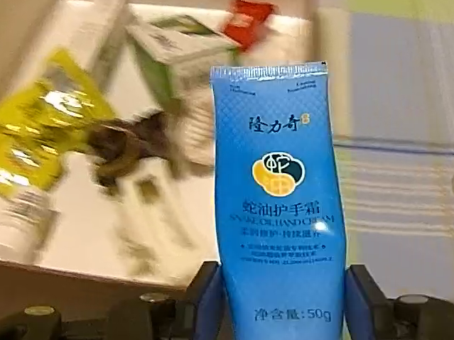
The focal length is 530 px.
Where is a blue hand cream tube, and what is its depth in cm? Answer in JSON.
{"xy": [276, 180], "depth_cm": 16.2}
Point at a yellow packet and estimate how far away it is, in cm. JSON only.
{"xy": [38, 130], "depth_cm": 33.3}
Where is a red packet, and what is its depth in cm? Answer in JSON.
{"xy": [249, 20], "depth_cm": 43.4}
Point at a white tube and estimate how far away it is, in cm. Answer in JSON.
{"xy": [101, 24], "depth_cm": 39.1}
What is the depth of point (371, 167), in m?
0.380
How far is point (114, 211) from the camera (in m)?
0.327
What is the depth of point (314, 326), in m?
0.138
